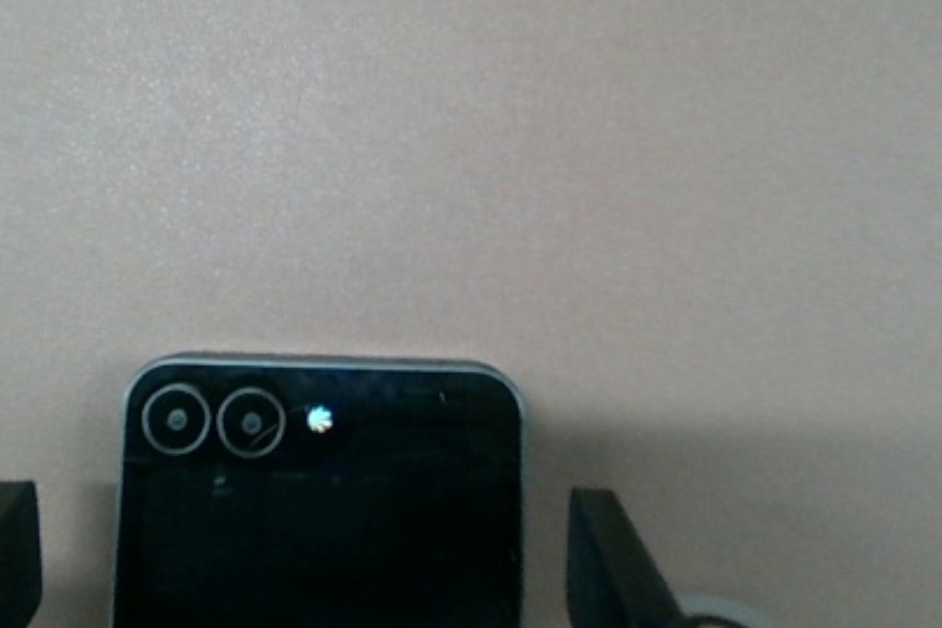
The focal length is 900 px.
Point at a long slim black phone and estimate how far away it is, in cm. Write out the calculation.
Location: (322, 505)
Edge pixels: (118, 545), (520, 553)
Size in the image = √((520 - 118)² + (553 - 545)²) = 402 px
Real size ≈ 7.2 cm
Depth = focal length · real size / size in the image = 900 · 7.2 / 402 = 16.1 cm
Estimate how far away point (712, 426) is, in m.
0.17
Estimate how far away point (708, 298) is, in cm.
17.7
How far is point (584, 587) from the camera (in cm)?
13.6
